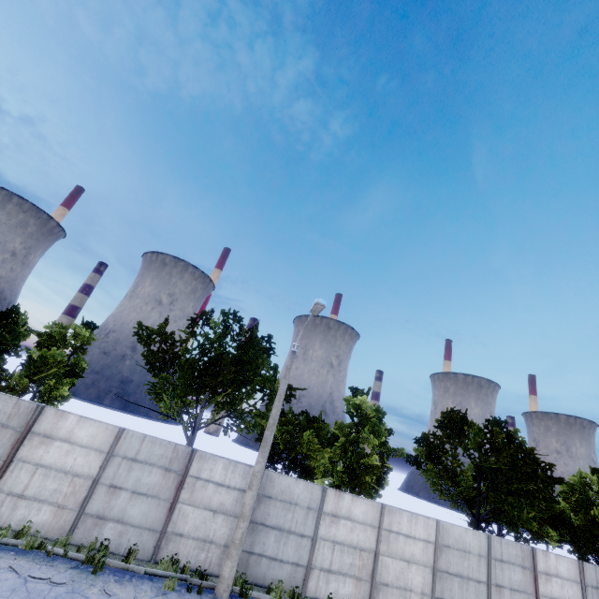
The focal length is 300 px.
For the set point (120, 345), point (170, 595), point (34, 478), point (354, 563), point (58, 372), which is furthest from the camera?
point (120, 345)

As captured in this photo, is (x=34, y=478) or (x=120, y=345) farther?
(x=120, y=345)

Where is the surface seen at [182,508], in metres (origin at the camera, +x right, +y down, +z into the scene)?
(-4.43, 7.90, 11.30)

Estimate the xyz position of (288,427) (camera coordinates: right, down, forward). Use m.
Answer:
(-0.60, 7.17, 16.81)

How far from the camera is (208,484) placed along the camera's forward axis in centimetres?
1180

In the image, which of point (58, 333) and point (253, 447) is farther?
point (253, 447)

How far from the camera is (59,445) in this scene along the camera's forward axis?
35.8ft

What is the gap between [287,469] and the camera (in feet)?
59.1

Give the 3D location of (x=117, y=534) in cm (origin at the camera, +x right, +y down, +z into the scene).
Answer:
(-641, 829, 1055)

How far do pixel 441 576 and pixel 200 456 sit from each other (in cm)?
1182

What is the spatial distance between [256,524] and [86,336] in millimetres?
13107

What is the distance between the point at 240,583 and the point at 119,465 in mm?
6093

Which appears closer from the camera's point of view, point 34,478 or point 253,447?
point 34,478

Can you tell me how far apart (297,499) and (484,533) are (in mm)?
9574

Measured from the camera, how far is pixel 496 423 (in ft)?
61.9

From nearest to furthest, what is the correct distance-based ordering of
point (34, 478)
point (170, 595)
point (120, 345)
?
point (170, 595) < point (34, 478) < point (120, 345)

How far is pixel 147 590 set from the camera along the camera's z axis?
902 cm

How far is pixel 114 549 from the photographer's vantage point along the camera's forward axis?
10398mm

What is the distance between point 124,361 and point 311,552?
77.6 metres

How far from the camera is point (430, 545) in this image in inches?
530

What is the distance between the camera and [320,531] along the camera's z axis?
12.4 metres

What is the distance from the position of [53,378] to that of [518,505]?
86.7ft

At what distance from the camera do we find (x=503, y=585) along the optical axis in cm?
1388
